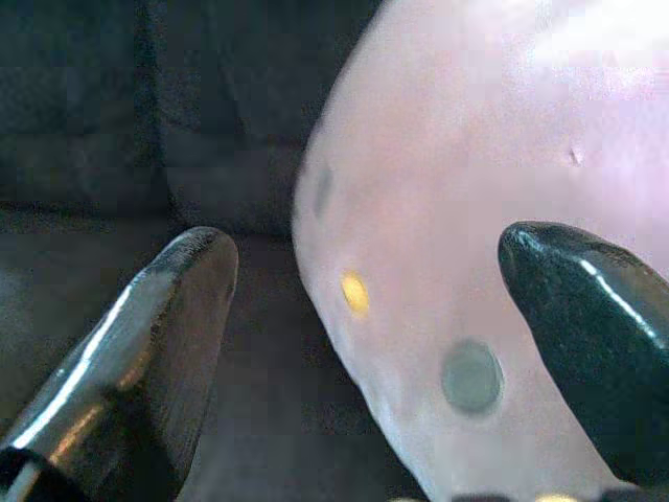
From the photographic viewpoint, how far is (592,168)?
0.146m

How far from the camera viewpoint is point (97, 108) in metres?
0.552

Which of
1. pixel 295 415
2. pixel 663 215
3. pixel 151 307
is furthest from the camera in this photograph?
pixel 295 415

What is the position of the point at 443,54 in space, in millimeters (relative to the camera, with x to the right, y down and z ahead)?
(61, -107, 236)

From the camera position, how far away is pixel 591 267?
7.2cm

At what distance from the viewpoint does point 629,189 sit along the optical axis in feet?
0.444

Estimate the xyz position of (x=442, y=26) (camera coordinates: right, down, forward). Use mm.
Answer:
(64, -130, 249)

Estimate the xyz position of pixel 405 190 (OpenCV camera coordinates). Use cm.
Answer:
(3.9, -3.0, 23.5)

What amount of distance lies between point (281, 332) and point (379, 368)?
18.5cm

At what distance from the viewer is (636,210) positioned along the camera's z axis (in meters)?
0.133

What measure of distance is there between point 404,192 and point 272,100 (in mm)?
278

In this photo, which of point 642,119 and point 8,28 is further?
point 8,28

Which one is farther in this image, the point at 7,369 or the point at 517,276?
the point at 7,369

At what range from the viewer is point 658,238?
127 mm

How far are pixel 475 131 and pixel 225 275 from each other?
151 mm

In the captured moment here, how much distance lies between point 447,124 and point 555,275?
15.2 centimetres

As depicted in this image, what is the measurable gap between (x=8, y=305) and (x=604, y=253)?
24.29 inches

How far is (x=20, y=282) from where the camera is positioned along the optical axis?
531 millimetres

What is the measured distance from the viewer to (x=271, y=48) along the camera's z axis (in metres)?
0.435

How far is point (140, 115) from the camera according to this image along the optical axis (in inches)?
21.41

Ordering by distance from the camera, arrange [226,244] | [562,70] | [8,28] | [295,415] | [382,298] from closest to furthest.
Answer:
[226,244] → [562,70] → [382,298] → [295,415] → [8,28]

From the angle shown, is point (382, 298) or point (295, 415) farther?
point (295, 415)

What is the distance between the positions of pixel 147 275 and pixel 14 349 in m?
0.507
